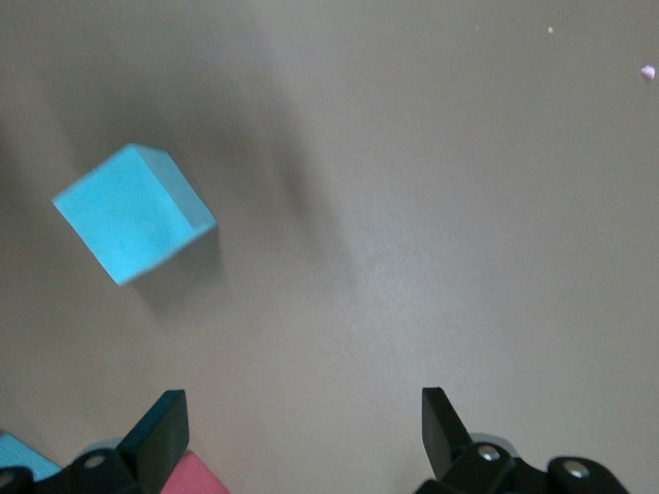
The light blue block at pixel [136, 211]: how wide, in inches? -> Approx. 3.0 in.
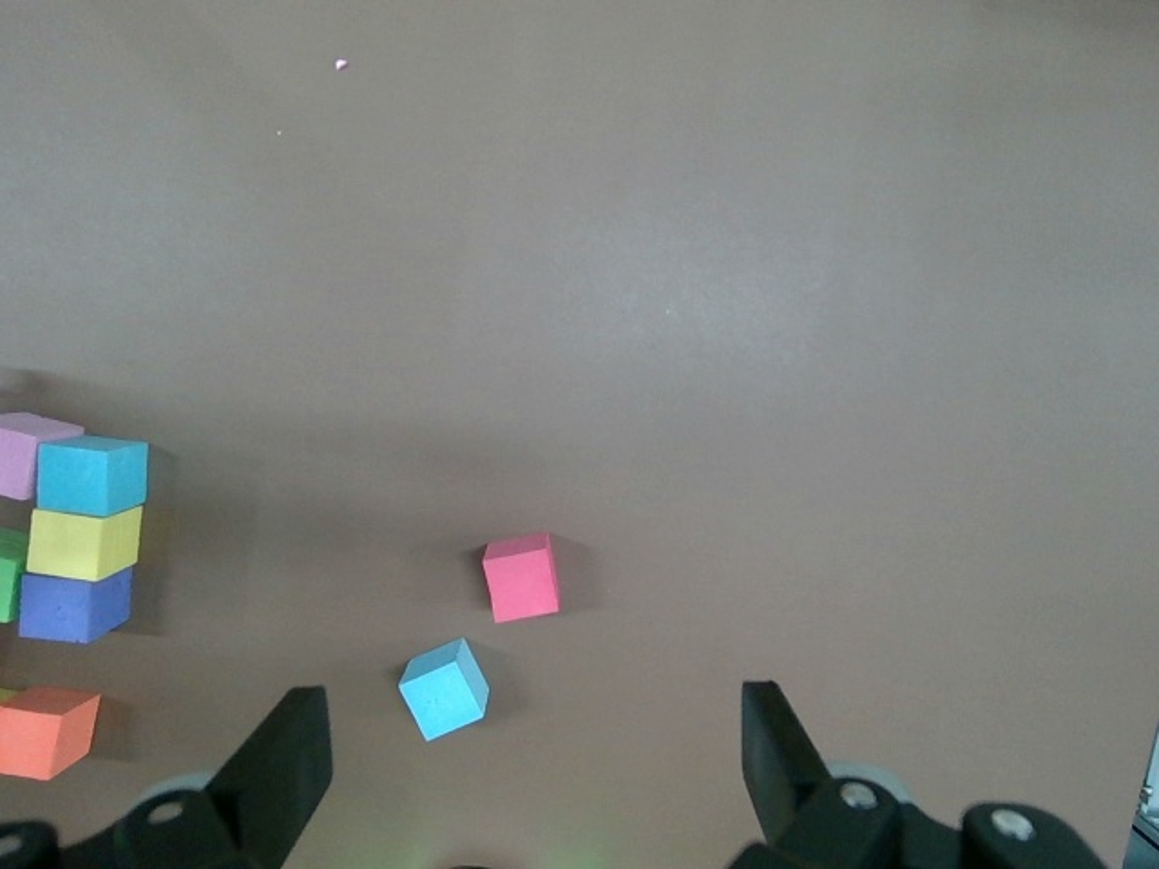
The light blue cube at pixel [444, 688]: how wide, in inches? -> Approx. 2.7 in.
